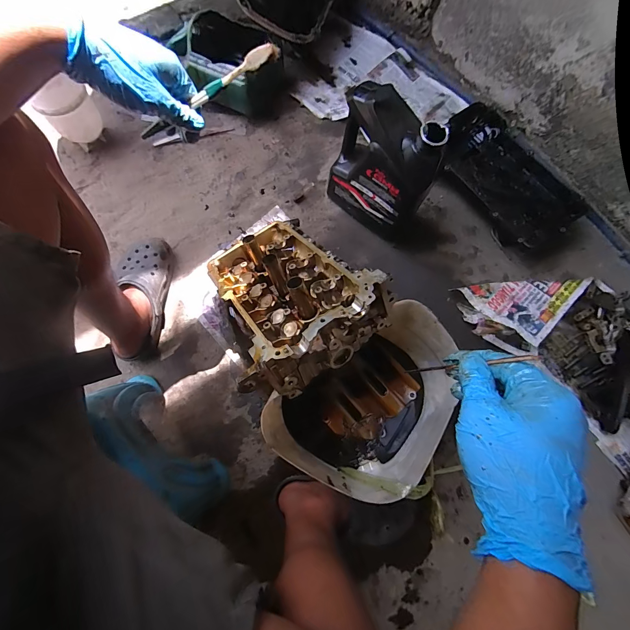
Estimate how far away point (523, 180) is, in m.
0.74
